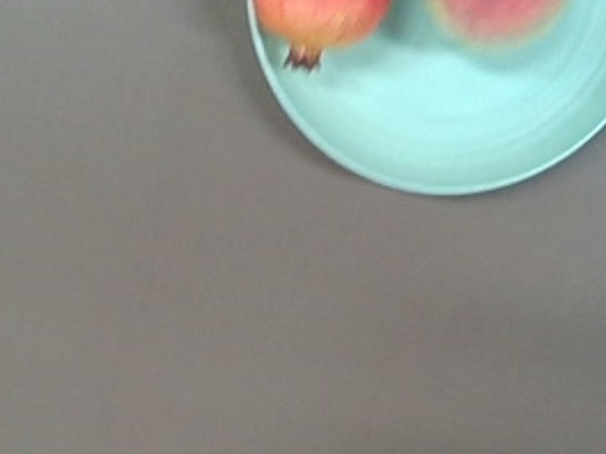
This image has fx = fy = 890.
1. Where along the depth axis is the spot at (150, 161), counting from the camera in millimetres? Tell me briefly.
Roughly 533 millimetres from the viewpoint.
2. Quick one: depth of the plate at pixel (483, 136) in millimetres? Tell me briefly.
526 millimetres or so.
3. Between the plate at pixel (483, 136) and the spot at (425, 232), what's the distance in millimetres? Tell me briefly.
The distance is about 64 millimetres.
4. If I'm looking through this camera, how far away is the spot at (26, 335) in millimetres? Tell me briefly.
Around 550 millimetres.
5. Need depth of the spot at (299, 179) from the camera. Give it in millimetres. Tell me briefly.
The camera is 534 millimetres from the spot at (299, 179).
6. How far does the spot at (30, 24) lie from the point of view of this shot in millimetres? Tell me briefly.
Roughly 519 millimetres.
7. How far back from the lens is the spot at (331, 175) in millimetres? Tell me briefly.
534 millimetres.
